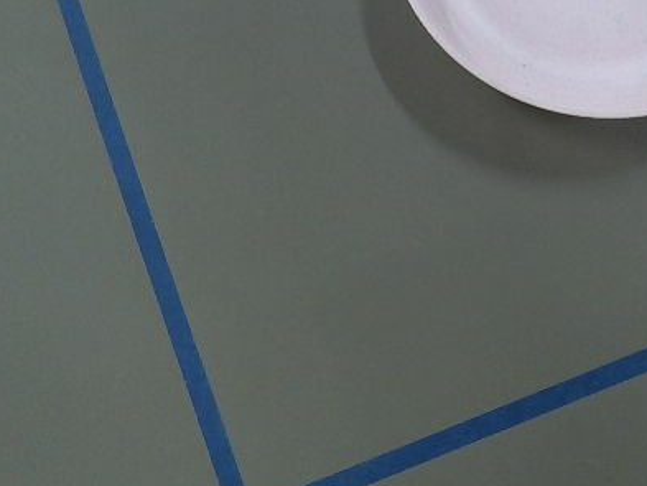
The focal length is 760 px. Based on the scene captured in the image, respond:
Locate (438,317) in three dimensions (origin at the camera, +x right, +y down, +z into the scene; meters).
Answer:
(0.053, 0.034, 0.349)

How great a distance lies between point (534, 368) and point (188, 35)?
22.9cm

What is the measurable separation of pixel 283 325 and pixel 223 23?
150mm

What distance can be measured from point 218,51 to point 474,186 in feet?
0.462

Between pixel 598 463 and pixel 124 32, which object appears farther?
pixel 124 32

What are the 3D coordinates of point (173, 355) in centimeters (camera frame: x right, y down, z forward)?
(-6.8, 5.1, 35.6)

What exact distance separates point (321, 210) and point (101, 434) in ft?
0.467

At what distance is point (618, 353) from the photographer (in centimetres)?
34.1

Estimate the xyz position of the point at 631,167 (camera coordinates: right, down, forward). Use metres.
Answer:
(0.146, -0.036, 0.353)

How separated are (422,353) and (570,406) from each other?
7.1 centimetres

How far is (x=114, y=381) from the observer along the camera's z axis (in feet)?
1.170

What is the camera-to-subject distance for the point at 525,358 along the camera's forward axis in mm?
344

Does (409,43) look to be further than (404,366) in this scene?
Yes

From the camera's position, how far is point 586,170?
0.354m

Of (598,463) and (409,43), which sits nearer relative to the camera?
(598,463)

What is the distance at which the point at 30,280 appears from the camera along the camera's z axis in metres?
0.366

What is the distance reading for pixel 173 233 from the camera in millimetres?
365

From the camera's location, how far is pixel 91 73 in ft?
1.246

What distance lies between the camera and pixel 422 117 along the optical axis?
364 millimetres

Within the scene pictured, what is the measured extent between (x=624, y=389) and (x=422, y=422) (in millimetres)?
93

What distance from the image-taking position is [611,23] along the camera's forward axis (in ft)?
1.175
